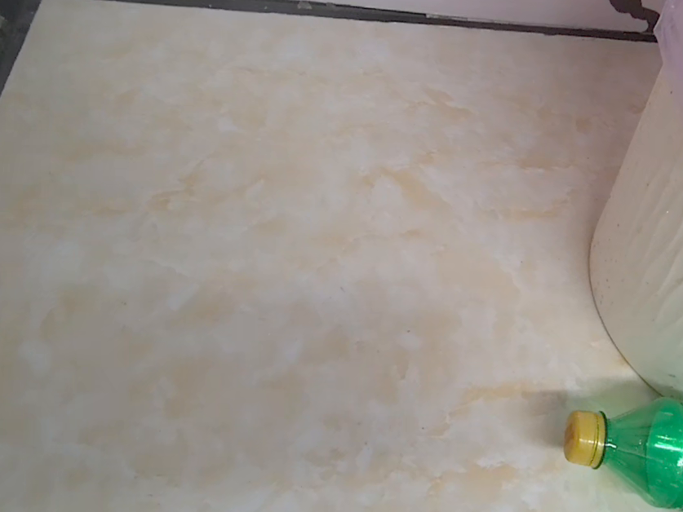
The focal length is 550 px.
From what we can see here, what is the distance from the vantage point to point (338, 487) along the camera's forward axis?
0.328 meters

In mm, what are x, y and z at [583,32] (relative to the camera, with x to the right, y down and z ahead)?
(264, -228, 574)

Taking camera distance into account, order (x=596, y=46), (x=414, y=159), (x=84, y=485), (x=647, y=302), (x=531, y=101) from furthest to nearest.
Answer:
(x=596, y=46), (x=531, y=101), (x=414, y=159), (x=84, y=485), (x=647, y=302)

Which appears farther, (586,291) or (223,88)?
(223,88)

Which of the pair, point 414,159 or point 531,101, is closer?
point 414,159

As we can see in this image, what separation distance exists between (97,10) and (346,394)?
0.402m

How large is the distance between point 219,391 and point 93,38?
1.076 ft

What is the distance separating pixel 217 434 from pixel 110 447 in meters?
0.058

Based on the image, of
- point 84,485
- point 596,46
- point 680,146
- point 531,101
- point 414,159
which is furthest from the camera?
point 596,46

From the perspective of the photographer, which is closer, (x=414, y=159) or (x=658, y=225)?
(x=658, y=225)

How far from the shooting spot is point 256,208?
442mm

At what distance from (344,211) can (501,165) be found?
0.137 m

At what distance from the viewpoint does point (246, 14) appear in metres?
0.560

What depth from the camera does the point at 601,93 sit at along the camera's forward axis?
496mm

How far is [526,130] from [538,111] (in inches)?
1.09

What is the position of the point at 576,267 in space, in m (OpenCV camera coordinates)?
(0.183, 0.007, 0.398)

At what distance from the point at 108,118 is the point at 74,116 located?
0.024 meters

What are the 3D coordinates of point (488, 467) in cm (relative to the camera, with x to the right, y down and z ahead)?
(9.3, 12.5, 32.5)

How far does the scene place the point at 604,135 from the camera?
18.39 inches

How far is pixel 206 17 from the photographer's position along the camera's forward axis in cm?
55.8

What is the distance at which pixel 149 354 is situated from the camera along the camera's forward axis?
1.260 ft

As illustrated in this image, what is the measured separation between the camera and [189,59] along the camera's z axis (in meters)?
0.529

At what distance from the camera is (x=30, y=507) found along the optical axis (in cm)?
34.0
